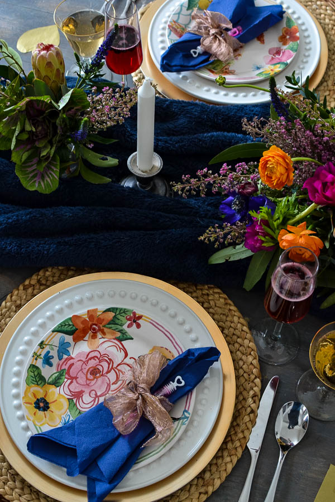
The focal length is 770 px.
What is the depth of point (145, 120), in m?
1.142
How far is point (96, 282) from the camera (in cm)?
116.1
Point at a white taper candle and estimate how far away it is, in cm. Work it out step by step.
Position in the image: (145, 125)
Endpoints: (144, 172), (146, 77)
Size in the image = sqrt((146 - 144)**2 + (172 - 77)**2) = 95 px
Actual size ~ 14.2 cm
Distance from the camera = focal length * actual size / size in the image = 770 * 14.2 / 95 = 115.1 cm
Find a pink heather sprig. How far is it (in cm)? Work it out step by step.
Position in the image: (218, 180)
Endpoints: (173, 189), (258, 172)
Size in the image = sqrt((258 - 173)**2 + (189 - 172)**2) = 87 px
Actual size ~ 13.1 cm
Distance from the camera = focal length * actual size / size in the image = 770 * 13.1 / 87 = 115.9 cm
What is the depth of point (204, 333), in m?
1.111
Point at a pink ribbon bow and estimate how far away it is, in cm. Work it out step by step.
Position in the image: (142, 399)
Endpoints: (142, 356), (143, 445)
Size in the image = sqrt((143 - 142)**2 + (445 - 356)**2) = 89 px
Actual size ~ 11.9 cm
Distance from the camera = focal length * actual size / size in the image = 770 * 11.9 / 89 = 103.0 cm
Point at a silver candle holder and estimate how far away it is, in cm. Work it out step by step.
Position in the image: (147, 177)
Endpoints: (127, 164), (171, 191)
Size in the image = sqrt((171 - 127)**2 + (191 - 164)**2) = 52 px
Actual size ~ 8.6 cm
Distance from the camera = focal length * actual size / size in the image = 770 * 8.6 / 52 = 127.3 cm
